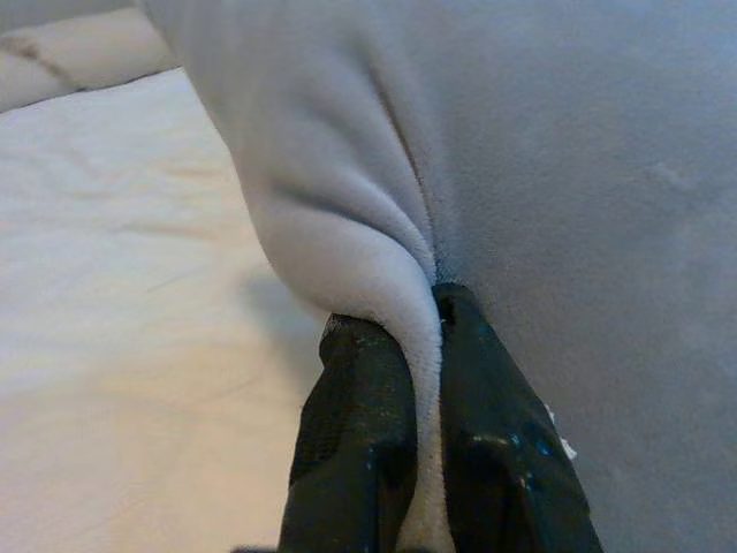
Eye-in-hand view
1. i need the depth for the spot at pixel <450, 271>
0.095 m
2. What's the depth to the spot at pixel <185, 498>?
0.271 m
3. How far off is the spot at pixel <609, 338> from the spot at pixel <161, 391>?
0.316 m
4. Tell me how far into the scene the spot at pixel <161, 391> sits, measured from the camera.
0.332 m
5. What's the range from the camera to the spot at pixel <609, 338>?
0.093 m
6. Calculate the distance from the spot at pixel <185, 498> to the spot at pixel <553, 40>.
0.287 m
